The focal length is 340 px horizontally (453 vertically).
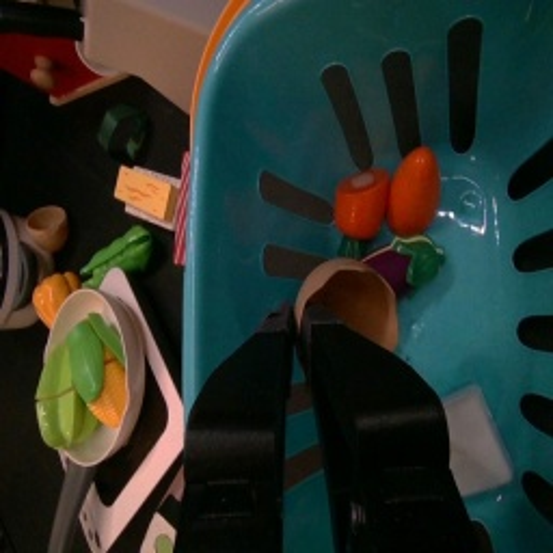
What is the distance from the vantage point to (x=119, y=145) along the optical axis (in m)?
0.354

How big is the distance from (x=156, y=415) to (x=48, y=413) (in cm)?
9.4

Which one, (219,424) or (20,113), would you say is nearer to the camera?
(219,424)

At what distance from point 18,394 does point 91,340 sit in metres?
0.241

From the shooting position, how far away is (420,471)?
72mm

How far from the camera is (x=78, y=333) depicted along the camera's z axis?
0.306 meters

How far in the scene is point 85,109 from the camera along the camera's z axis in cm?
42.5

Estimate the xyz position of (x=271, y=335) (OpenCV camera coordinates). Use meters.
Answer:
(-0.002, 0.015, 0.111)

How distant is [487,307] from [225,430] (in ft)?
0.639

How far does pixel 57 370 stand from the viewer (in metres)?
0.310

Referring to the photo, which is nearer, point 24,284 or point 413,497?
point 413,497

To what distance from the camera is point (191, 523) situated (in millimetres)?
68

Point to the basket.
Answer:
(430, 130)

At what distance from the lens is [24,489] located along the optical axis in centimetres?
42.2

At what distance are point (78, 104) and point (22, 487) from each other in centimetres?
37.2

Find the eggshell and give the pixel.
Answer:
[363, 299]

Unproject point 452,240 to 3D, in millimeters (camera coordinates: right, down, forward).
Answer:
(112, -16, 218)

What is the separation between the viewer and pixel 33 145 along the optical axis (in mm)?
481

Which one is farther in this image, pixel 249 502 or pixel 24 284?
pixel 24 284
